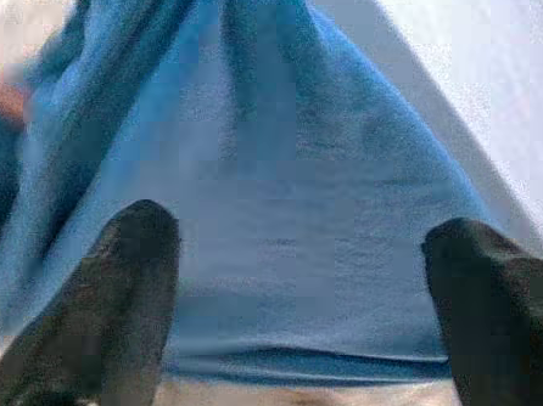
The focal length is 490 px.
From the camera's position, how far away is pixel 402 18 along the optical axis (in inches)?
12.09

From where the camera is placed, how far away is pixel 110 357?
0.194 ft

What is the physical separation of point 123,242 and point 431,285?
6.1cm

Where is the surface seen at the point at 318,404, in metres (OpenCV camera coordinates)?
(0.098, 0.425, 1.033)

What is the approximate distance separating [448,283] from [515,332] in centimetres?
2.3

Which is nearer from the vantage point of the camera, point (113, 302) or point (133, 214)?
point (113, 302)

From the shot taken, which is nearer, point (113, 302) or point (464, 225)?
point (113, 302)

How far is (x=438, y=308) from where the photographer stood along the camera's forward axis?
9.7 centimetres

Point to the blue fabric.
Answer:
(269, 208)

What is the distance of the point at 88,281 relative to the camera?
0.07 metres

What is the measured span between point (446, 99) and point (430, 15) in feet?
0.26

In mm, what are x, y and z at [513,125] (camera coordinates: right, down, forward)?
(173, -55, 359)

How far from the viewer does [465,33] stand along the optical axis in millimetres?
377

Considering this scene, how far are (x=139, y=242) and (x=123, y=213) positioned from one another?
13mm

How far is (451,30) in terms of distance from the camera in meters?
0.36

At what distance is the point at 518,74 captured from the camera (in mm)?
418

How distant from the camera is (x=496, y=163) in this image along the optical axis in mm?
308
